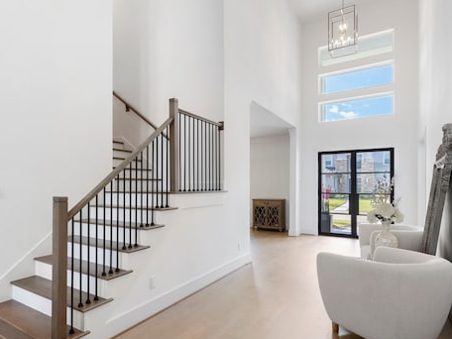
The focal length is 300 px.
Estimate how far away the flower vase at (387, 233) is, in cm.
325.6
